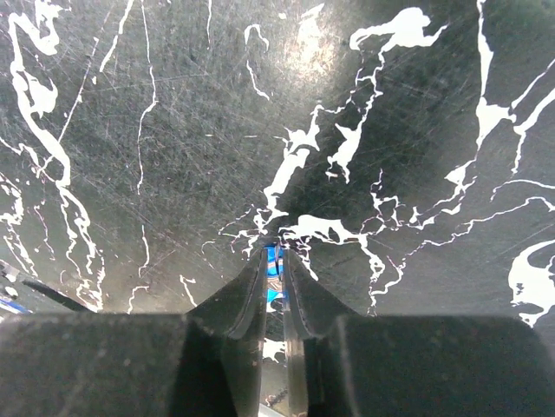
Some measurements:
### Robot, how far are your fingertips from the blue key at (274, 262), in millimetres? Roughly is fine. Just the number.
13

